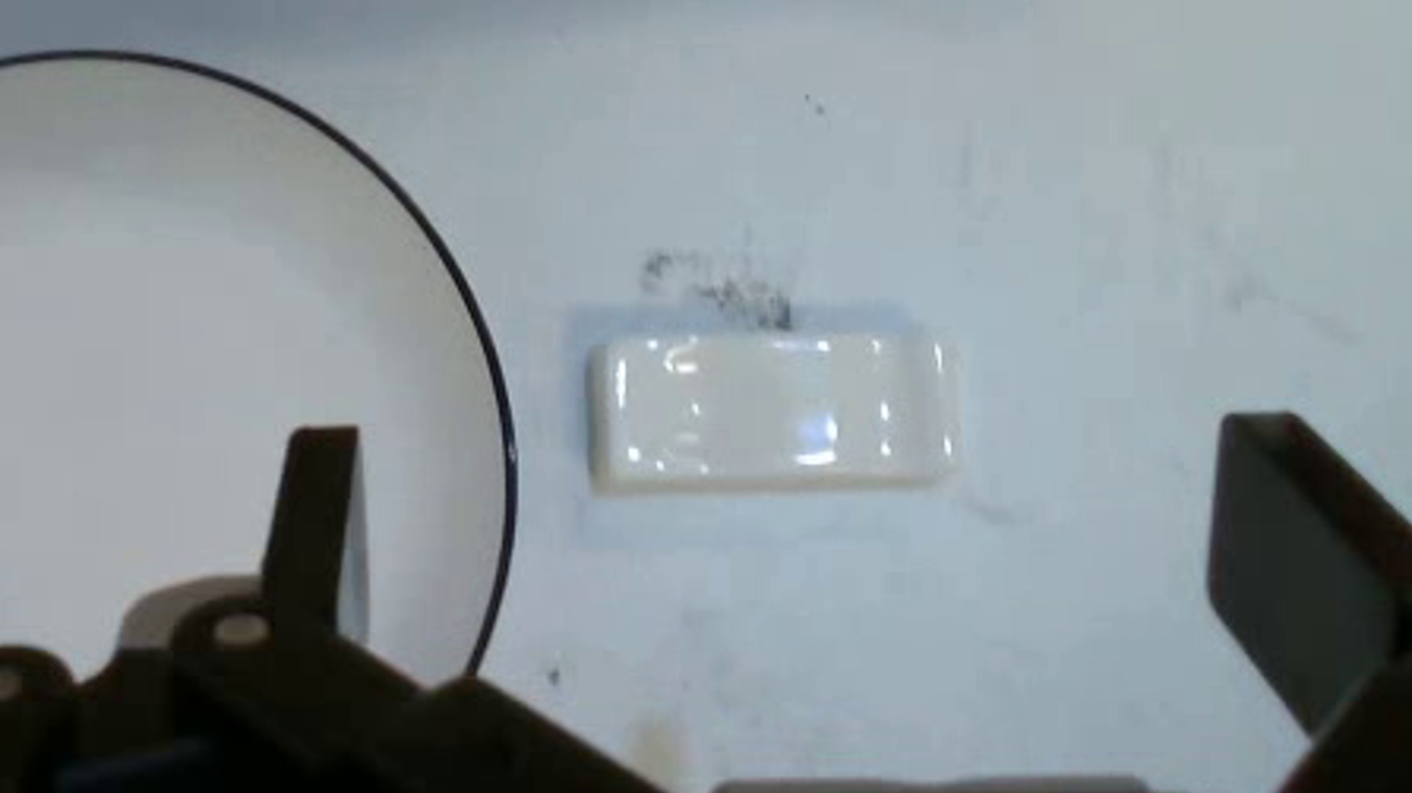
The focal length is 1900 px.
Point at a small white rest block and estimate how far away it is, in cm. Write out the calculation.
Location: (696, 412)
Edges: (591, 414), (954, 409)
Size in the image = √((954 − 591)² + (414 − 409)²) = 363 px
Real size ≈ 7.6 cm
Depth = focal length × real size ÷ size in the image = 1900 × 7.6 ÷ 363 = 39.8 cm
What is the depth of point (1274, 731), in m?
0.391
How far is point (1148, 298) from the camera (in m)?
0.415
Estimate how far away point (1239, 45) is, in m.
0.430
